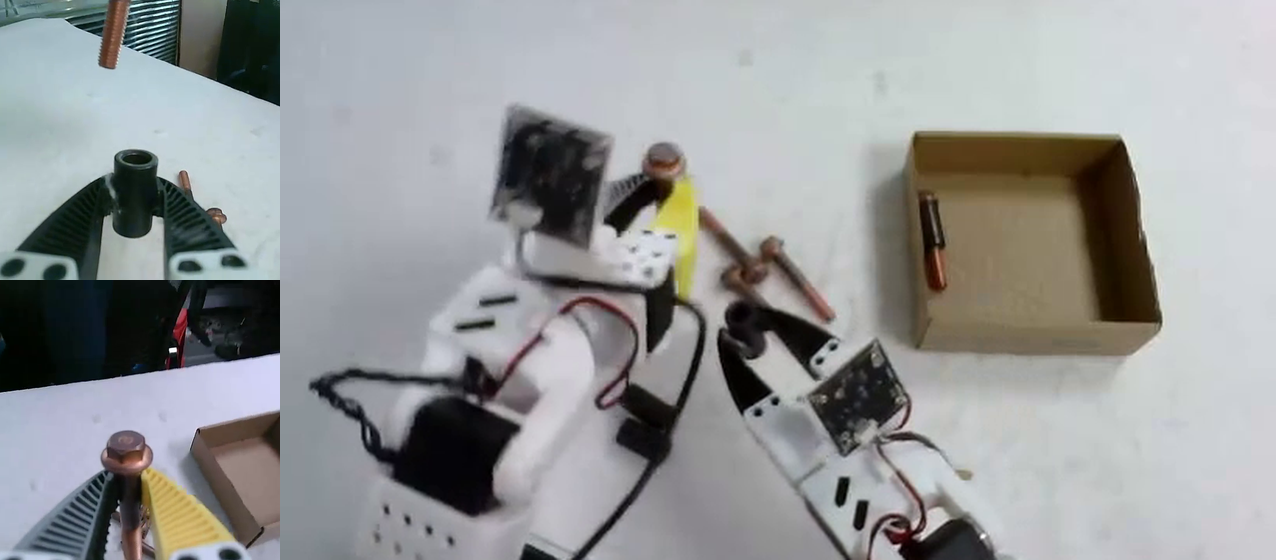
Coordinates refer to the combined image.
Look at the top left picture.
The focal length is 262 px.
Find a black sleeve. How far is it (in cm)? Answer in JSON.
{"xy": [136, 169], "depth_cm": 11.1}
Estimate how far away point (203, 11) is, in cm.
145.2
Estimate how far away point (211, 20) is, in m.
1.558
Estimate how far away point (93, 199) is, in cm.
11.1
